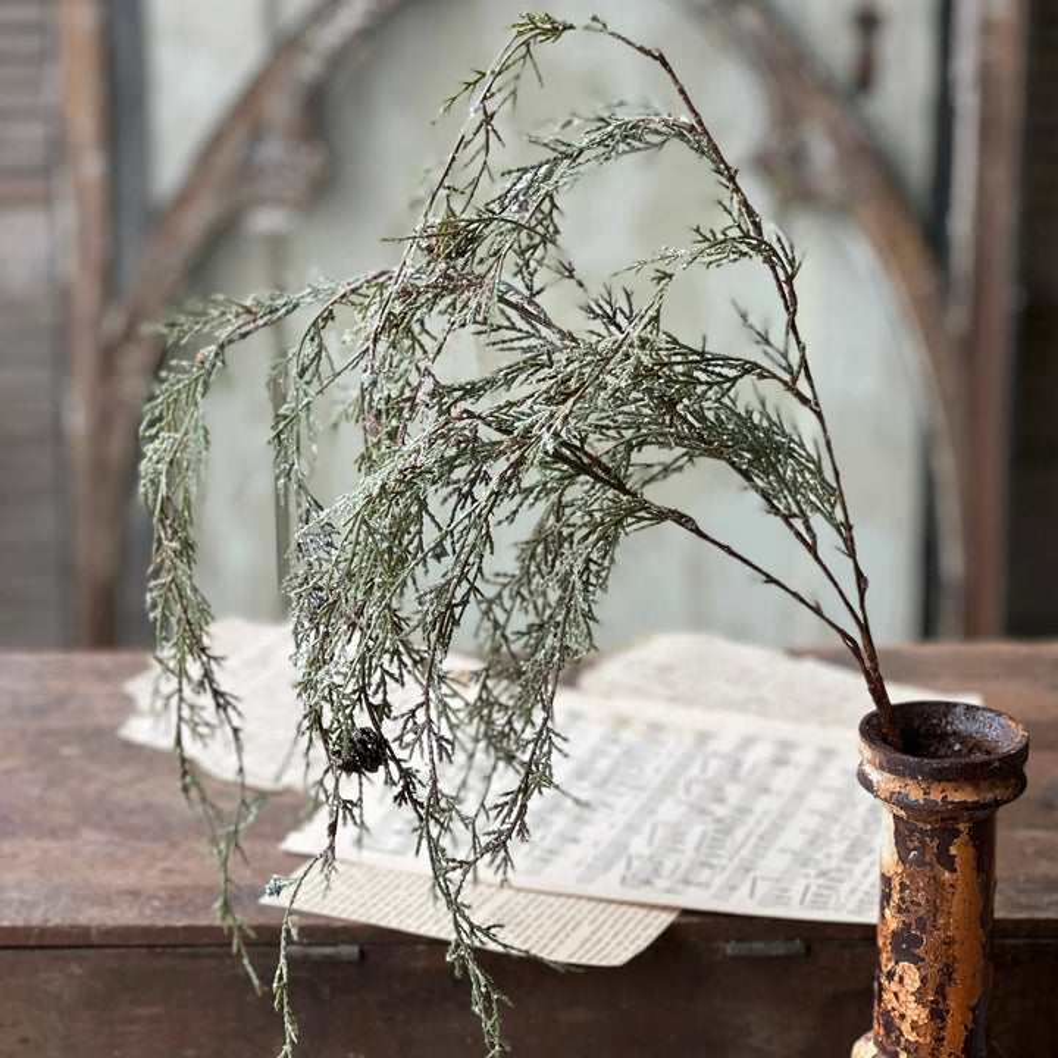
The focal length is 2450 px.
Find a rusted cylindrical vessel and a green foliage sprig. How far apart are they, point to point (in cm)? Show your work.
Rusted cylindrical vessel: at (938, 875), depth ≈ 108.7 cm
Green foliage sprig: at (488, 479), depth ≈ 103.9 cm
Difference across the image ≈ 26.4 cm
Depth difference = 108.7 - 103.9 = 4.8 cm
Distance = √(difference across the image² + depth difference²) = √(26.4² + 4.8²) = 26.8 cm
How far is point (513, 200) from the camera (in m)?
1.078
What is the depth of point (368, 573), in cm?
102.4
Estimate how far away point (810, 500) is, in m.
1.089
